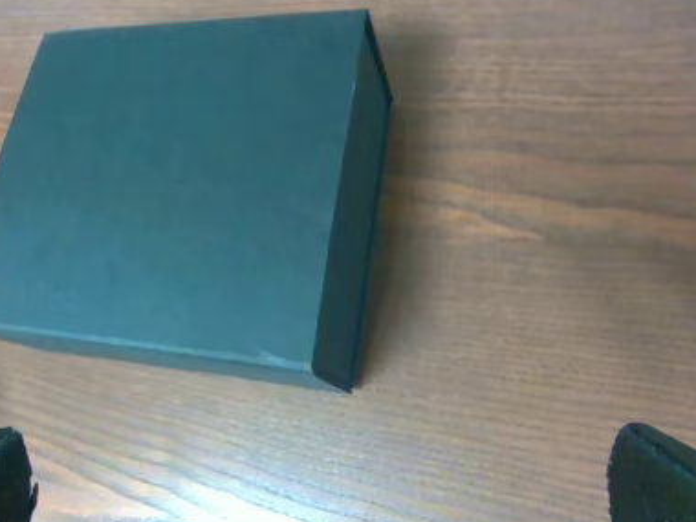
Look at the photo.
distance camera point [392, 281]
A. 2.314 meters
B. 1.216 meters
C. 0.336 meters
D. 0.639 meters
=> C. 0.336 meters
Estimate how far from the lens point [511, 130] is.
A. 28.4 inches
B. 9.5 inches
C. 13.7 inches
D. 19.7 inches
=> C. 13.7 inches
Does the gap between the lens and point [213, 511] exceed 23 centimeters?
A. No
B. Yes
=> B. Yes
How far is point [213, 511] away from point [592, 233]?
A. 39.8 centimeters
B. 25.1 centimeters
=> B. 25.1 centimeters
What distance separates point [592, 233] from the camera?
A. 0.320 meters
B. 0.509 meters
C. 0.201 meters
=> A. 0.320 meters
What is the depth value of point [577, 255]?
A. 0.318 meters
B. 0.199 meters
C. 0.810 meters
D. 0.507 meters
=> A. 0.318 meters
